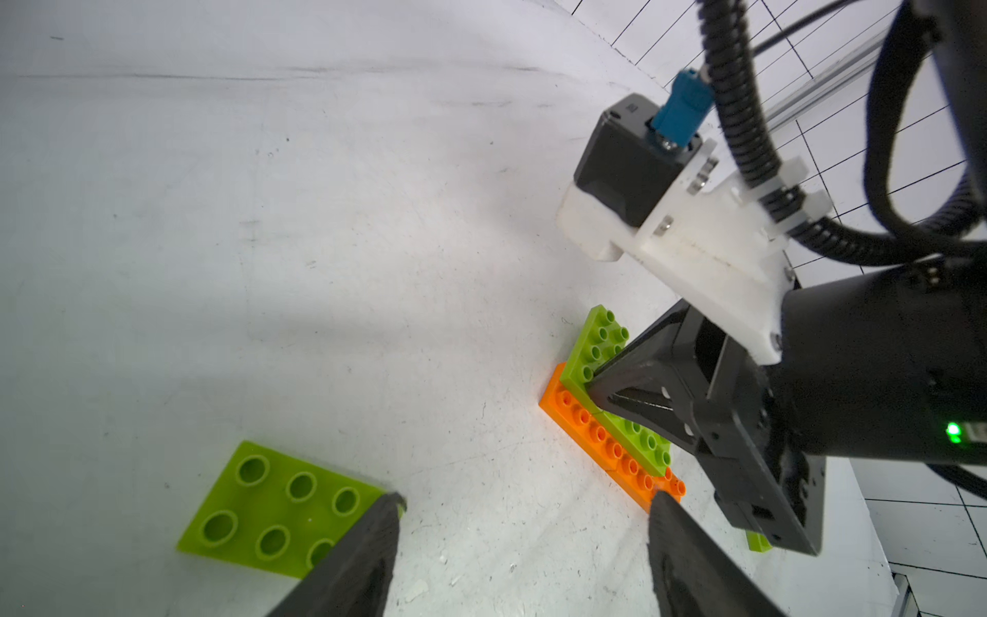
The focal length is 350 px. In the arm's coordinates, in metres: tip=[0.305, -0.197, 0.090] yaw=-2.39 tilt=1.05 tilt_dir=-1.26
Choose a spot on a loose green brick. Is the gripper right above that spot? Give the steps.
Loose green brick: pixel (268, 508)
Where the gripper would land: (404, 495)
Error right in the image ≈ -0.050 m
Error up in the image ≈ -0.002 m
Image right, in the arm's axes = (cos(yaw), sin(yaw)) = (cos(-2.39), sin(-2.39)) = (-0.731, -0.683)
Image up, in the arm's axes = (-sin(yaw), cos(yaw)) = (0.683, -0.731)
Move = error right × image right + error up × image up = -0.050 × (-0.731, -0.683) + (-0.002) × (0.683, -0.731) = (0.035, 0.036) m
Goal = tip + move = (0.305, -0.197) + (0.035, 0.036) = (0.340, -0.161) m
Length of the move = √(0.035² + 0.036²) = 0.050 m
Lined up (within 0.02 m)? 0.050 ≥ 0.02, so no
